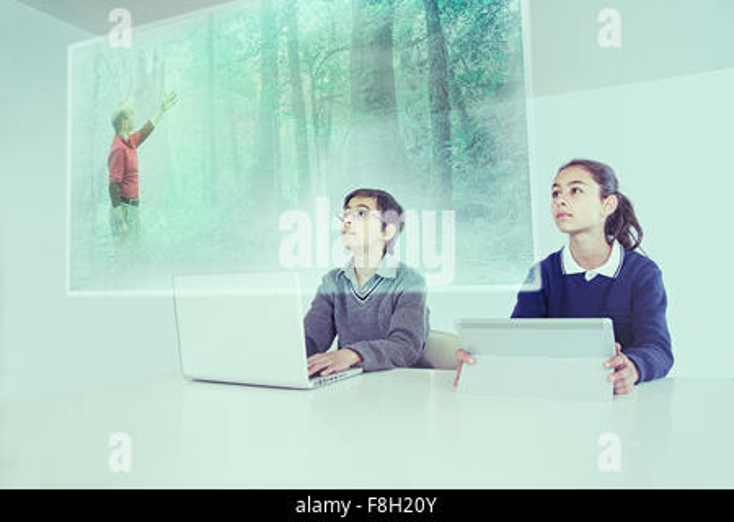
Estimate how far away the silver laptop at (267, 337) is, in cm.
117.1
